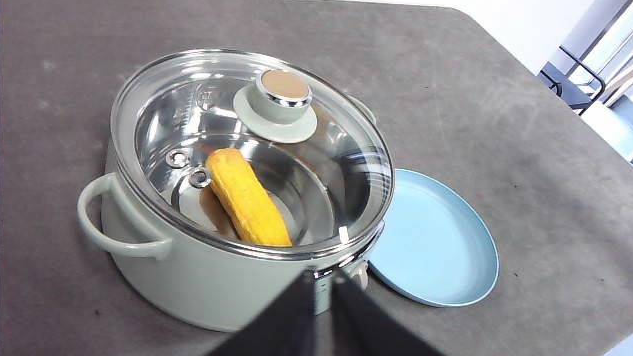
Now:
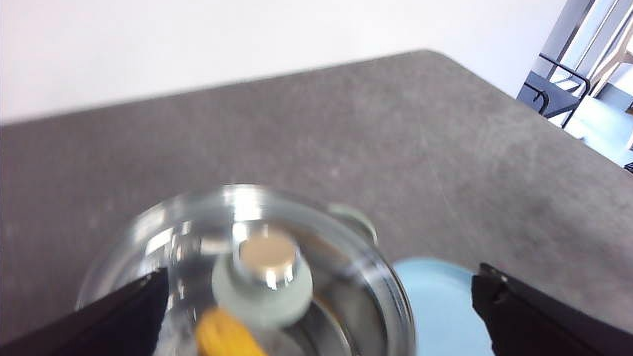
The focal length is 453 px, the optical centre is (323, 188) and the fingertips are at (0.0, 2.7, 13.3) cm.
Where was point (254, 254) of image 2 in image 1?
[274, 83]
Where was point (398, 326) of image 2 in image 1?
[380, 183]
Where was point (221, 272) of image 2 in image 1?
[242, 97]
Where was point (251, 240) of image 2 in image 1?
[274, 71]
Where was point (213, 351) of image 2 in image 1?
[221, 174]
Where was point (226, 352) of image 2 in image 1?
[231, 178]
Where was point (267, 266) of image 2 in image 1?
[283, 96]
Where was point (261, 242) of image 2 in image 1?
[281, 74]
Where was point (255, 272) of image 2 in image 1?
[272, 93]
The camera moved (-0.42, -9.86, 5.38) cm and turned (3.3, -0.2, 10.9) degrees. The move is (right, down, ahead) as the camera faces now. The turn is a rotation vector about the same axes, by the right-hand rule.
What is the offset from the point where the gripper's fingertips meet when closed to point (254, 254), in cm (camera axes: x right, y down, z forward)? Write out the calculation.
Same point in image 1: (274, 83)
Lens distortion: small
With the camera's turn undone = (274, 83) rotated by (-3.3, 0.2, -10.9) degrees = (260, 121)
Disparity in y = 121 - 254 = -133 px
Pixels from centre = 121 - 188 = -67 px
Depth = (focal length * move down - pixels from centre * move ahead) / disparity = (453 * (-9.86) - (-67) * 5.38) / (-133) = (-4466.58 - (-360.46)) / (-133) = -4106.12 / (-133) = 30.9 cm
Right of the camera = (x - centre x) * depth / focal length = (254 - 323) * 30.9 / 453 = -4.7 cm
Down from the camera = (y - centre y) * depth / focal length = (254 - 188) * 30.9 / 453 = 4.5 cm
Offset = (right, down, depth) - fingertips = (-4.7, 4.5, 30.9) - (0.0, 2.7, 13.3) = (-4.7, 1.8, 17.6) cm
Between the fingers? no
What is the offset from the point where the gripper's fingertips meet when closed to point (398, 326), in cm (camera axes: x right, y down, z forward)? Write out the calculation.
Same point in image 1: (380, 183)
Lens distortion: small
With the camera's turn undone = (380, 183) rotated by (-3.3, 0.2, -10.9) degrees = (382, 198)
Disparity in y = 198 - 326 = -128 px
Pixels from centre = 198 - 188 = 10 px
Depth = (focal length * move down - pixels from centre * move ahead) / disparity = (453 * (-9.86) - 10 * 5.38) / (-128) = (-4466.58 - 53.8) / (-128) = -4520.38 / (-128) = 35.3 cm
Right of the camera = (x - centre x) * depth / focal length = (398 - 323) * 35.3 / 453 = 5.8 cm
Down from the camera = (y - centre y) * depth / focal length = (326 - 188) * 35.3 / 453 = 10.8 cm
Offset = (right, down, depth) - fingertips = (5.8, 10.8, 35.3) - (0.0, 2.7, 13.3) = (5.8, 8.1, 22.0) cm
Between the fingers? no
